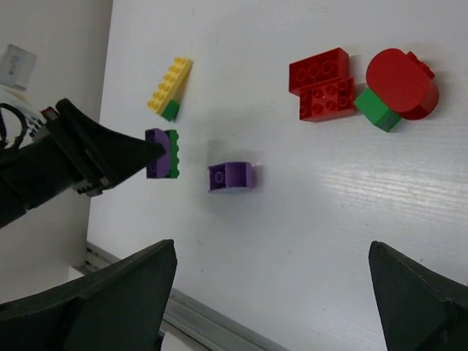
(1) If a flashlight at the purple lego @ (234, 176) were aimed straight at the green lego @ (368, 103), which way across the photo would its beam point, right or left?
Solution: right
(2) In the camera view, which side of the purple lego @ (234, 176), left or right, faces toward the gripper?
Solution: right
(3) If the green lego @ (368, 103) gets towed away from the middle of the image, which side goes last, left or right?
Solution: left
